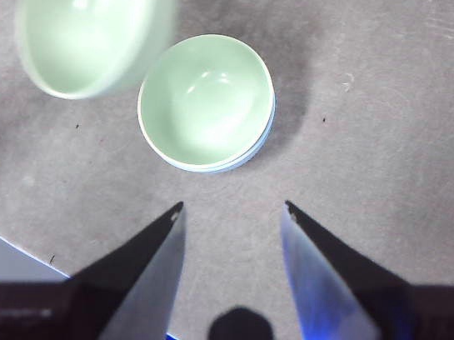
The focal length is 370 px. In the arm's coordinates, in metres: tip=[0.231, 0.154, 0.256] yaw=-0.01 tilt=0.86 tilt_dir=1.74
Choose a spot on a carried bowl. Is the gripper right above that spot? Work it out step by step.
Carried bowl: pixel (91, 18)
Spot straight below the gripper: (284, 285)
Gap right in the picture ≈ -0.164 m
Gap up in the picture ≈ 0.229 m
Picture right, in the arm's axes = (cos(yaw), sin(yaw)) = (cos(-0.01), sin(-0.01)) = (1.000, -0.010)
Picture up, in the arm's axes = (-sin(yaw), cos(yaw)) = (0.010, 1.000)
Move = gap right × picture right + gap up × picture up = -0.164 × (1.000, -0.010) + 0.229 × (0.010, 1.000) = (-0.162, 0.231) m
Goal = tip + move = (0.231, 0.154) + (-0.162, 0.231) = (0.069, 0.385) m
Distance to move = √((-0.162)² + 0.231²) = 0.282 m
Lined up (within 0.02 m)? 0.282 ≥ 0.02, so no
